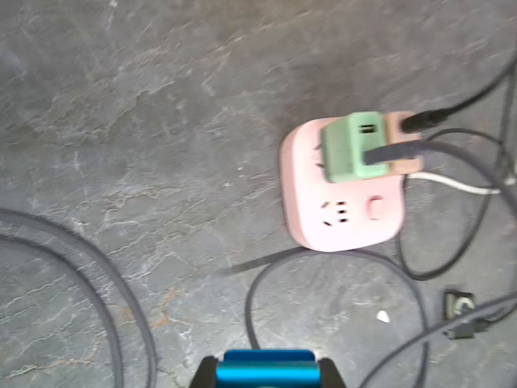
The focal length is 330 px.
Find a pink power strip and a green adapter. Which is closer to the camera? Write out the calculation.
Pink power strip: pixel (350, 215), depth: about 25.9 cm
Green adapter: pixel (353, 134), depth: about 21.2 cm
Comparison: 21.2 < 25.9
Closer: green adapter
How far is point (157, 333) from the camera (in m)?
0.23
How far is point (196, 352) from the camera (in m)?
0.24
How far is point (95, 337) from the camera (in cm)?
21.8
